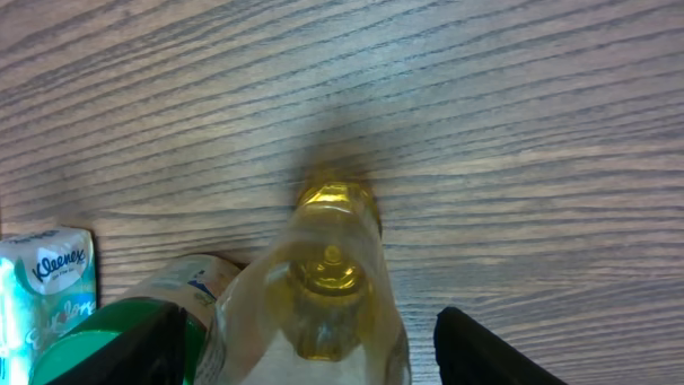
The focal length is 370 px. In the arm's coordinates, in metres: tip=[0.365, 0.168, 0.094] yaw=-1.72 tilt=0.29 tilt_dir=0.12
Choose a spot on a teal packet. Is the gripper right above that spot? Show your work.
Teal packet: pixel (31, 283)
Spot straight below the gripper: (335, 228)
Offset right in the image ~ -0.139 m
Offset up in the image ~ -0.019 m
Image right, in the arm's axes = (cos(yaw), sin(yaw)) = (cos(-1.72), sin(-1.72)) = (-0.149, -0.989)
Image up, in the arm's axes = (-sin(yaw), cos(yaw)) = (0.989, -0.149)
Move = offset right * image right + offset up * image up = -0.139 * (-0.149, -0.989) + (-0.019) * (0.989, -0.149) = (0.002, 0.140) m
Target = tip + move = (0.365, 0.168) + (0.002, 0.140) = (0.367, 0.308) m
Length of the move = sqrt(0.002**2 + 0.140**2) = 0.140 m
Lined up (within 0.02 m)? 0.140 >= 0.02, so no
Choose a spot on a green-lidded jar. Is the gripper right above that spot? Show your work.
Green-lidded jar: pixel (189, 283)
Spot straight below the gripper: (335, 228)
Offset right in the image ~ -0.062 m
Offset up in the image ~ -0.016 m
Image right, in the arm's axes = (cos(yaw), sin(yaw)) = (cos(-1.72), sin(-1.72)) = (-0.149, -0.989)
Image up, in the arm's axes = (-sin(yaw), cos(yaw)) = (0.989, -0.149)
Move = offset right * image right + offset up * image up = -0.062 * (-0.149, -0.989) + (-0.016) * (0.989, -0.149) = (-0.007, 0.064) m
Target = tip + move = (0.365, 0.168) + (-0.007, 0.064) = (0.358, 0.232) m
Length of the move = sqrt((-0.007)**2 + 0.064**2) = 0.064 m
Lined up (within 0.02 m)? 0.064 >= 0.02, so no
